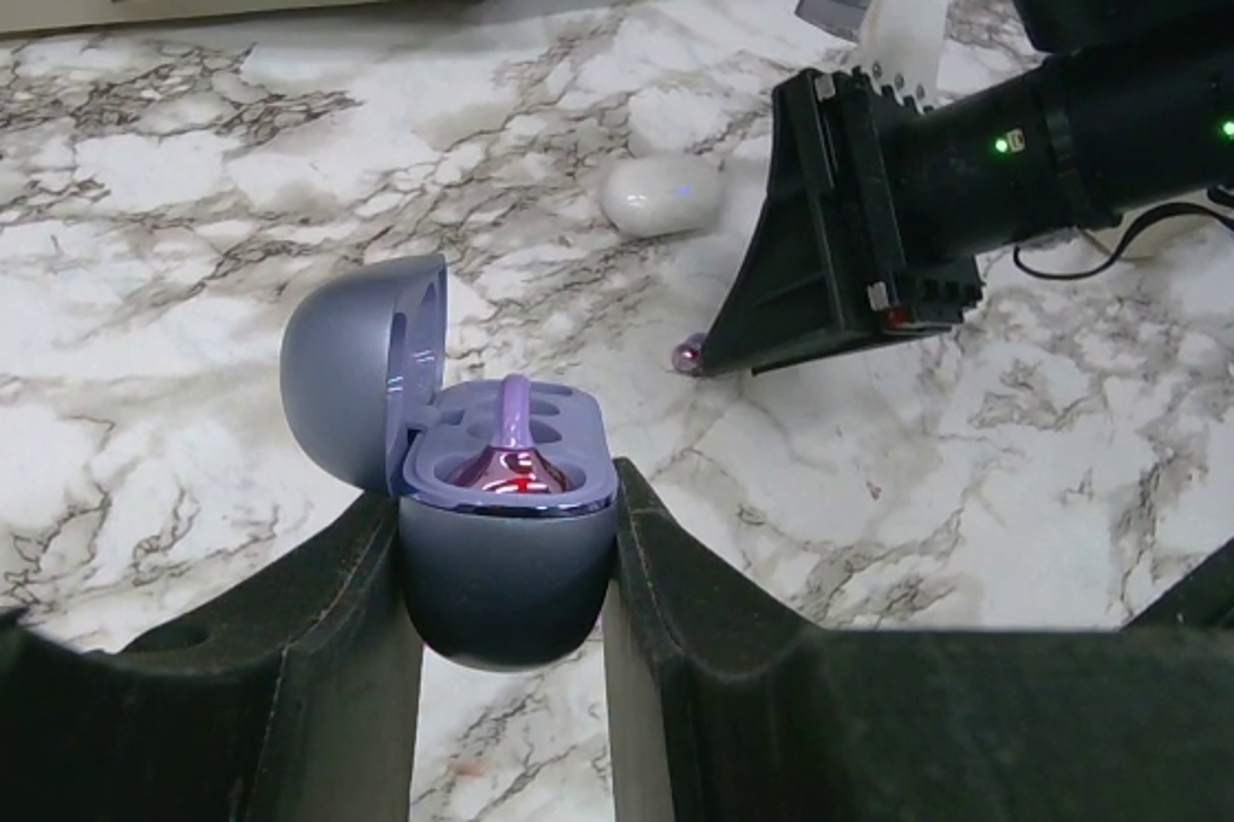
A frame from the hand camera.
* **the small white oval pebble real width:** 39 millimetres
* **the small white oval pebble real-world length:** 61 millimetres
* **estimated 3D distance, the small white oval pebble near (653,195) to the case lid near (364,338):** 312 millimetres
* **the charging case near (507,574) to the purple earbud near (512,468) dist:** 28 millimetres
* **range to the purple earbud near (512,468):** 120 millimetres
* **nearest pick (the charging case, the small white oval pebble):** the charging case
